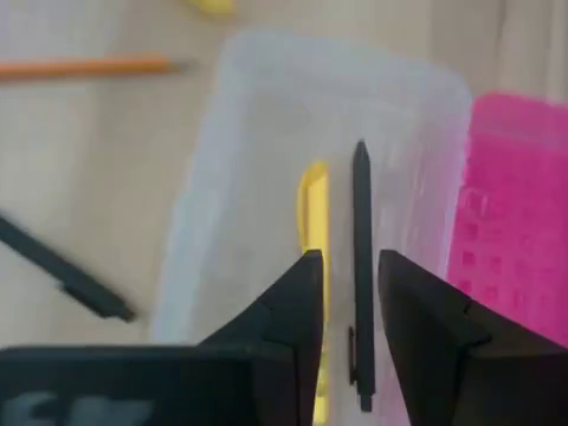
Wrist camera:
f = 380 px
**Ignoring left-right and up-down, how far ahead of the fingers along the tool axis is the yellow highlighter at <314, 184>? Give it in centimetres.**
11.4 cm

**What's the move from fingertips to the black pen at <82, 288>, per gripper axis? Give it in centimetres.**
12.9 cm to the left / 5.0 cm down / 7.3 cm forward

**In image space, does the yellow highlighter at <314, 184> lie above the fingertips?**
yes

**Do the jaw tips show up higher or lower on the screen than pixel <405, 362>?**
higher

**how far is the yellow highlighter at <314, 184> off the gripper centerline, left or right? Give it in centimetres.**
1.0 cm to the left

